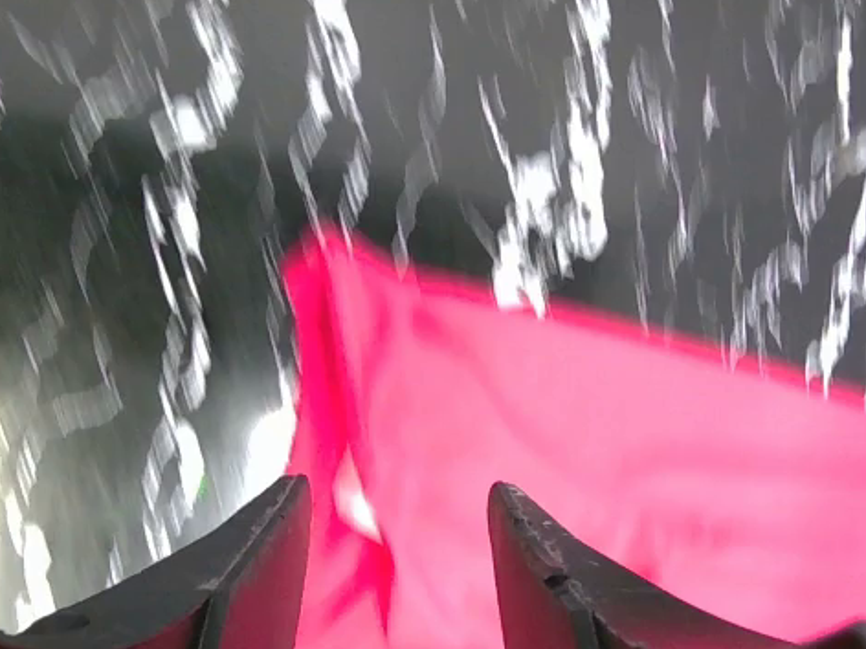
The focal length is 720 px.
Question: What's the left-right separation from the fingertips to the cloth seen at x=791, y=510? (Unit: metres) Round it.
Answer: 0.23 metres to the right.

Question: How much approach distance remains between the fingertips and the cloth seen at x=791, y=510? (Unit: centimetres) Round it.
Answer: 15 centimetres.

